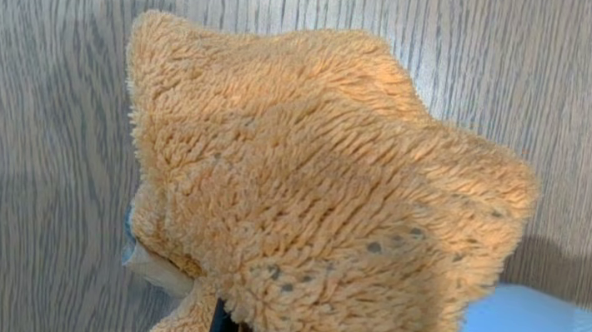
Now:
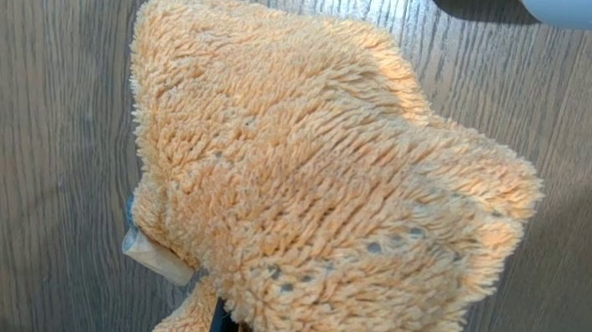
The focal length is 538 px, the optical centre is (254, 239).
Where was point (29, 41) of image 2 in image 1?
out of view
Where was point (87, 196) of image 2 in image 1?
out of view
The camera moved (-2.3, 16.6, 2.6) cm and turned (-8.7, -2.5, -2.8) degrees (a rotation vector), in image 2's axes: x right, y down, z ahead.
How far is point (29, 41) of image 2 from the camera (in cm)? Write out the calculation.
In image 1: out of view, so can't triangulate
Depth ≈ 38.2 cm
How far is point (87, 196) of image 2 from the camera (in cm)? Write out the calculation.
In image 1: out of view, so can't triangulate
Depth ≈ 42.9 cm
